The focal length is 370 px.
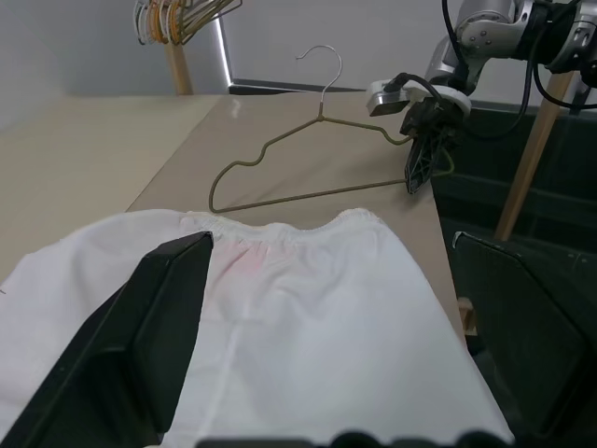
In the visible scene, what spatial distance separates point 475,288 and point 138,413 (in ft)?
0.266

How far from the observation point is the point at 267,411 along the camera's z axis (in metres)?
0.241

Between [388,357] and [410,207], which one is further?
[410,207]

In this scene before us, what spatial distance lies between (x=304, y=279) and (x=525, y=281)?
25.8 cm

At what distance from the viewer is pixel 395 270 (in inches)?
12.10

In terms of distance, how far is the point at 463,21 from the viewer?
387mm

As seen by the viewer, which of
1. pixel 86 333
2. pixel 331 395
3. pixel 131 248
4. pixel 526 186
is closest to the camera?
pixel 86 333

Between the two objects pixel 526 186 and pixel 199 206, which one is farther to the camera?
pixel 526 186

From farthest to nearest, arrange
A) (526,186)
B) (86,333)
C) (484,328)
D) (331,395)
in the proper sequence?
(526,186) > (331,395) > (484,328) > (86,333)

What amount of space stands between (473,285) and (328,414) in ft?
0.602

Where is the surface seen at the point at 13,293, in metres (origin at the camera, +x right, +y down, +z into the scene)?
(-0.246, 0.059, 0.317)

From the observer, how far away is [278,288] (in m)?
0.321

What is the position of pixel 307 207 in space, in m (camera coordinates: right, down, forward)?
(0.014, -0.021, 0.438)

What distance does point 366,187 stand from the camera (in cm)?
45.9

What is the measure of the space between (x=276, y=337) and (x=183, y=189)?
11.06 inches

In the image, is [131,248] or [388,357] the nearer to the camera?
[388,357]

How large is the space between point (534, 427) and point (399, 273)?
240mm

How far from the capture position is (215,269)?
0.343 metres

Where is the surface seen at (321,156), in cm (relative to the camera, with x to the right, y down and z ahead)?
(3.7, -10.0, 53.0)

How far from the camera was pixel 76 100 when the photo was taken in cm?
80.9

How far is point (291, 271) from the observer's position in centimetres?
33.3

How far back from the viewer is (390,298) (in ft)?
0.981

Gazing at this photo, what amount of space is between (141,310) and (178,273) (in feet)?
0.046
